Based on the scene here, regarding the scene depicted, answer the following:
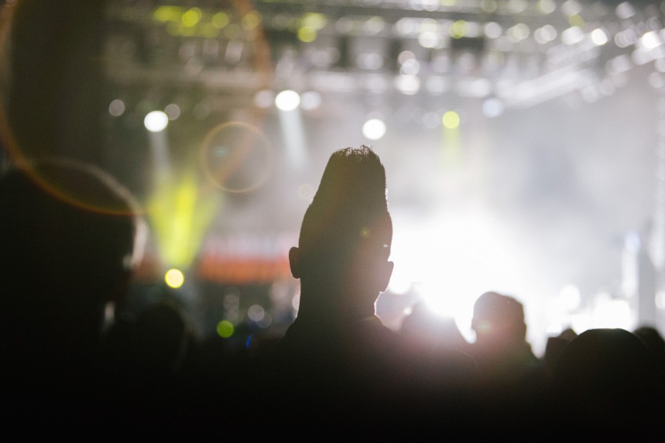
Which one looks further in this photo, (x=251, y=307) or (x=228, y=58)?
(x=251, y=307)

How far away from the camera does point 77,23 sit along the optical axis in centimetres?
327

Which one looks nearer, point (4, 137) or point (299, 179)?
point (4, 137)

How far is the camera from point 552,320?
512 inches

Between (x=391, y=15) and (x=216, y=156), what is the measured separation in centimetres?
775

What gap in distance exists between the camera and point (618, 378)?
1.42 metres

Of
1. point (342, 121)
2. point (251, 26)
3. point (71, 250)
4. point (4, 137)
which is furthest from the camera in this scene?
point (342, 121)

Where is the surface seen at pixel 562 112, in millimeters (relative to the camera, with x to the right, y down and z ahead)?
(5497, -2601, 14692)

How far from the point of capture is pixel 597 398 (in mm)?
1348

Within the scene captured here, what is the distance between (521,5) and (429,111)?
5.27m

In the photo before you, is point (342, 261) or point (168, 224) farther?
point (168, 224)

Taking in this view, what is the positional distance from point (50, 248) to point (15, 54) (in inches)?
96.0

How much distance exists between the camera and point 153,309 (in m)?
1.78

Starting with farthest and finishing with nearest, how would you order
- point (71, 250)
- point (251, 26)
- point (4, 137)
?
1. point (251, 26)
2. point (4, 137)
3. point (71, 250)

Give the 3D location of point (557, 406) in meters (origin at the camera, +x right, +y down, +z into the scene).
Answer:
(0.39, 0.32, 1.07)

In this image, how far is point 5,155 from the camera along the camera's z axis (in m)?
4.21

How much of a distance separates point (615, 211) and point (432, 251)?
4.72 metres

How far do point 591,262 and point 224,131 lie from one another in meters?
9.81

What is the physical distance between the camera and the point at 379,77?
13585 millimetres

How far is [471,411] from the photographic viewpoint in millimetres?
1078

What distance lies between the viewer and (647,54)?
11418mm

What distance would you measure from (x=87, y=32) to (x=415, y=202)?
14290 mm

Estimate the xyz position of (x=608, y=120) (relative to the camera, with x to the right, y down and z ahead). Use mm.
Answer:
(6018, -2200, 13379)
